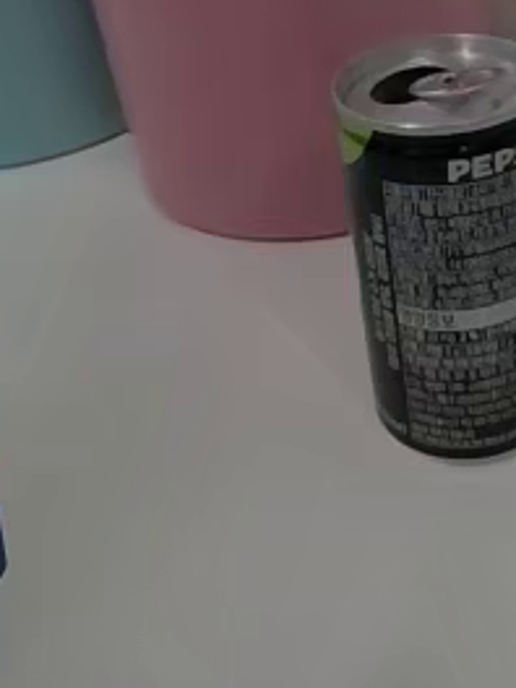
In this image, the depth of pixel (71, 209) is roughly 429 mm.
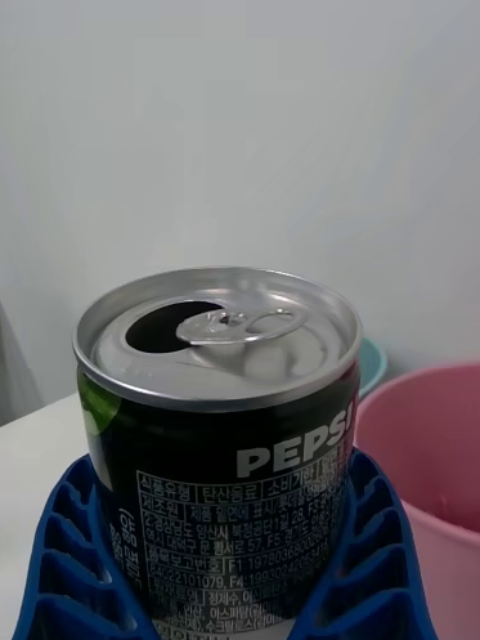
In this image, the depth of the pink bin at (457, 492) is roughly 364 mm.
